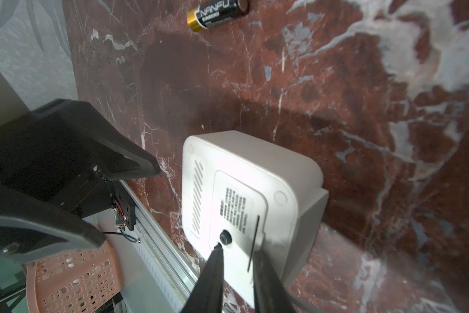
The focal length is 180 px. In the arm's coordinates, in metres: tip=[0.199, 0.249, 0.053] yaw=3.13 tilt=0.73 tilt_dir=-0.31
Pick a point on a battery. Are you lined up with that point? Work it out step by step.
Battery: at (227, 7)
Spot straight below the gripper: (245, 249)
Gap right in the image ≈ -0.037 m
Gap up in the image ≈ 0.127 m
Image right, in the arm's axes = (cos(yaw), sin(yaw)) = (cos(3.13), sin(3.13)) = (-1.000, 0.012)
Image up, in the arm's axes = (-sin(yaw), cos(yaw)) = (-0.012, -1.000)
Move = gap right · image right + gap up · image up = -0.037 · (-1.000, 0.012) + 0.127 · (-0.012, -1.000) = (0.035, -0.127) m
New position = tip + move = (0.199, 0.249) + (0.035, -0.127) = (0.234, 0.122) m
Distance to move = √(0.035² + (-0.127)²) = 0.132 m
Lined up (within 0.02 m)? 0.132 ≥ 0.02, so no
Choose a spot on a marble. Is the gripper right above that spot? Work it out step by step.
Marble: at (356, 79)
Spot straight below the gripper: (245, 249)
Gap right in the image ≈ 0.034 m
Gap up in the image ≈ 0.084 m
Image right, in the arm's axes = (cos(yaw), sin(yaw)) = (cos(3.13), sin(3.13)) = (-1.000, 0.012)
Image up, in the arm's axes = (-sin(yaw), cos(yaw)) = (-0.012, -1.000)
Move = gap right · image right + gap up · image up = 0.034 · (-1.000, 0.012) + 0.084 · (-0.012, -1.000) = (-0.035, -0.084) m
New position = tip + move = (0.199, 0.249) + (-0.035, -0.084) = (0.164, 0.165) m
Distance to move = √((-0.035)² + (-0.084)²) = 0.091 m
Lined up (within 0.02 m)? 0.091 ≥ 0.02, so no
